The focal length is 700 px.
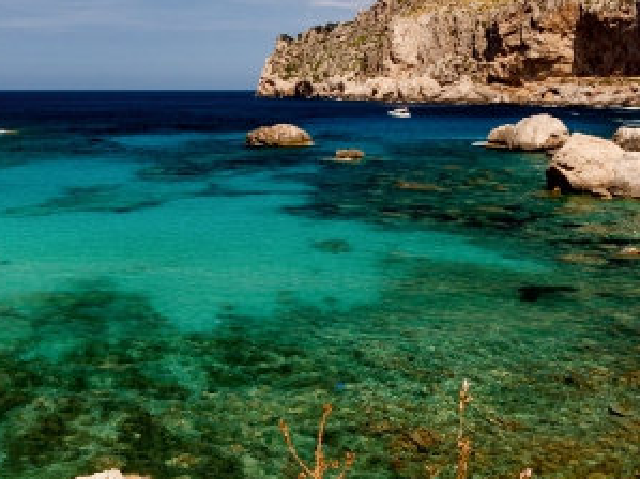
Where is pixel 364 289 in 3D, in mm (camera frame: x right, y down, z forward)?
(1302, 1637, 26086)

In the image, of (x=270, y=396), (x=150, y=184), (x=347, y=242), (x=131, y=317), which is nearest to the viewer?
(x=270, y=396)

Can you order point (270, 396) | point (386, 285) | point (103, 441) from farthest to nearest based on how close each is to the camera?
point (386, 285), point (270, 396), point (103, 441)

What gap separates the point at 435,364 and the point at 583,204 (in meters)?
27.1

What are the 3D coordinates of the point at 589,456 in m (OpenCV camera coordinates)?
(4.75, 3.90, 14.99)

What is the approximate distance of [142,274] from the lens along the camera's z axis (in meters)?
26.7

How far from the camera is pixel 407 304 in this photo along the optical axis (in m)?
24.5

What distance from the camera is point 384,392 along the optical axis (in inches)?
688

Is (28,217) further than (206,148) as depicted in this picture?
No

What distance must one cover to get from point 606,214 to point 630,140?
76.1 ft

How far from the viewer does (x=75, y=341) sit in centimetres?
1939

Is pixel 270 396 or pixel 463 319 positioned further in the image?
pixel 463 319

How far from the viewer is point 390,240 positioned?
33.9 meters

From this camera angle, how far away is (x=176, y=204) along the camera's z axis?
4252 cm

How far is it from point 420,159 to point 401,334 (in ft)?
150

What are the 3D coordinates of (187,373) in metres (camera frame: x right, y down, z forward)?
(-3.50, 3.32, 17.89)

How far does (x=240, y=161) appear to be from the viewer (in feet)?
210

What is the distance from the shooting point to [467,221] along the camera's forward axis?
1518 inches

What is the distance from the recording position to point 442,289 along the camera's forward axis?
26.3 meters

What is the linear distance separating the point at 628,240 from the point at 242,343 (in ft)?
69.2

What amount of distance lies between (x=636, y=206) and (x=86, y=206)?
101 ft

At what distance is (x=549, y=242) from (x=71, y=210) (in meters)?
24.9

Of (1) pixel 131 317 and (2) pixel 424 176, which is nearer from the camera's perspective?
(1) pixel 131 317
